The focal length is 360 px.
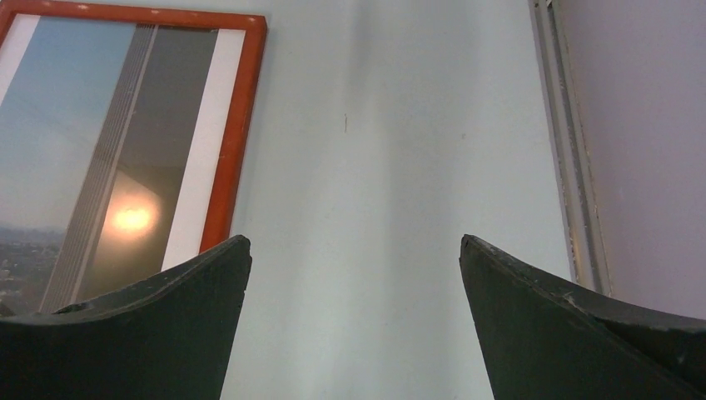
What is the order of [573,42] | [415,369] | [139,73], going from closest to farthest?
[415,369] → [139,73] → [573,42]

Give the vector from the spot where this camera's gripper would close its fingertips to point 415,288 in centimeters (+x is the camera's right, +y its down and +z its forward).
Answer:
(6.0, 7.1, 21.2)

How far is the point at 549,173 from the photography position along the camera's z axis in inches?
16.07

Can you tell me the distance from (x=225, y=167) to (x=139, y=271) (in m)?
0.13

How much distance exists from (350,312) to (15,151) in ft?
1.35

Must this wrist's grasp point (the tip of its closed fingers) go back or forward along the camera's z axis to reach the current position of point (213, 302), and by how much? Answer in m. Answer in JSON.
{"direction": "back", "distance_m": 0.039}

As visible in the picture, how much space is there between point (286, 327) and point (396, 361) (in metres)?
0.11

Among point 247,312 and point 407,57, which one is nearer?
point 247,312

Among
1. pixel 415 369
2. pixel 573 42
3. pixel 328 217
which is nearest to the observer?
pixel 415 369

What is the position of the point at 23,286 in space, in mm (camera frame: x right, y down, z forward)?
(-329, 84, 351)

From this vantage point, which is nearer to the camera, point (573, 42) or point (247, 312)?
point (247, 312)

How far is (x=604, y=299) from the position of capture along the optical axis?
83mm

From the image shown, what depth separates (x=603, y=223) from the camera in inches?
16.29

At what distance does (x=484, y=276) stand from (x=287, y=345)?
269mm

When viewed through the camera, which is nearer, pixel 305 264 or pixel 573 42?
pixel 305 264

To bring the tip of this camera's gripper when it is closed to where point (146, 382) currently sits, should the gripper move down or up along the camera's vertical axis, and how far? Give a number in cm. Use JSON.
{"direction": "down", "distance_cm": 2.2}

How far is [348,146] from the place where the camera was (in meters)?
0.41

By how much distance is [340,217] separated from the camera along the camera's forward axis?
0.38 metres

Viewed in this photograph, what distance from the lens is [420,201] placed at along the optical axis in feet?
1.29

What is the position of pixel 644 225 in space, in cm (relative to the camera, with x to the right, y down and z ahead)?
(29.6, 2.4, 36.3)

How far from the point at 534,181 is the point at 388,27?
26.9 centimetres

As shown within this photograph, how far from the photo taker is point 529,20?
0.48 meters

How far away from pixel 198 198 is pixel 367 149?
0.19m

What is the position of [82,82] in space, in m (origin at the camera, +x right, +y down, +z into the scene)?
(-0.330, -0.144, 0.427)

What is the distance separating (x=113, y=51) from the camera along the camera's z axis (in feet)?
1.46

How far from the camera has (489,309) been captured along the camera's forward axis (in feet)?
0.39

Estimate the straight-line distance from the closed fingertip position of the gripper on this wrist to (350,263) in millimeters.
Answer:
224
